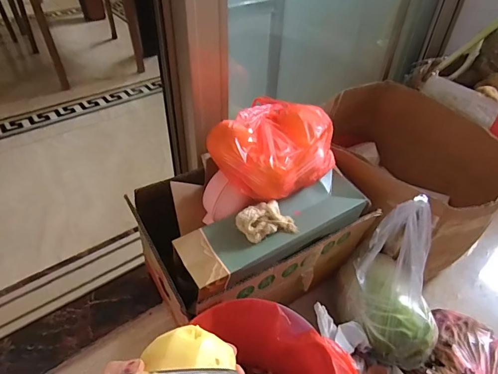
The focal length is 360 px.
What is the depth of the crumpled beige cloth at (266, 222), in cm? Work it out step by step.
Opposite edges: (238, 230), (290, 216)
Physical size ~ 8.7 cm
Size in pixels = sqrt((290 - 238)**2 + (230 - 216)**2) = 54 px
Depth = focal length * physical size / size in pixels = 360 * 8.7 / 54 = 58.0 cm
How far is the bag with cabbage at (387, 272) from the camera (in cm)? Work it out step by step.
Opposite edges: (401, 202), (410, 369)
Physical size ~ 30.8 cm
Size in pixels = sqrt((410 - 401)**2 + (369 - 202)**2) = 167 px
Depth = focal length * physical size / size in pixels = 360 * 30.8 / 167 = 66.4 cm
